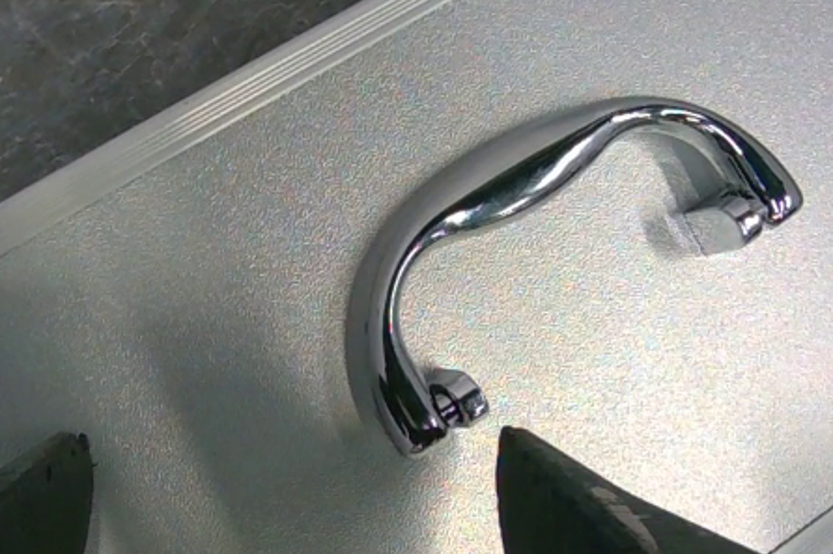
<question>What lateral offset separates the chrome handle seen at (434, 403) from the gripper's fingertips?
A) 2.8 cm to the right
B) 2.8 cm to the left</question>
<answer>A)</answer>
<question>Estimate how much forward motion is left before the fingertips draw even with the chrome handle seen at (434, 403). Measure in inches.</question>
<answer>0.4 in</answer>
